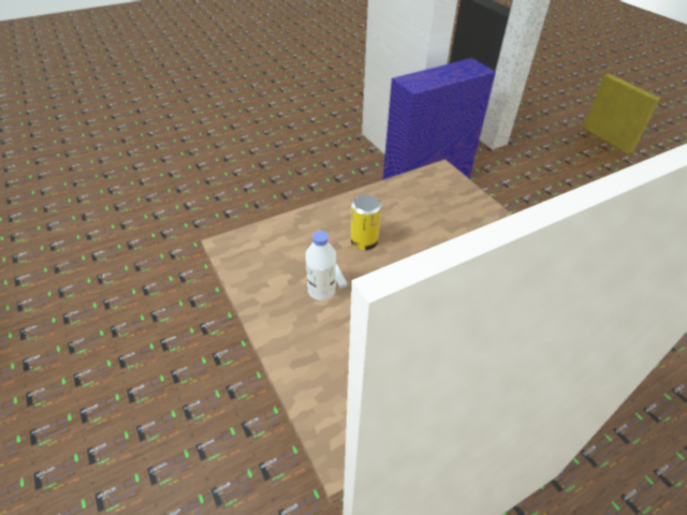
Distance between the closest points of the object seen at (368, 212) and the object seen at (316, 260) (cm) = 11.7
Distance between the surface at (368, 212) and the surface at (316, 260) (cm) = 18.2
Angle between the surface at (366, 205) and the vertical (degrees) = 89
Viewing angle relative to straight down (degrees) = 45
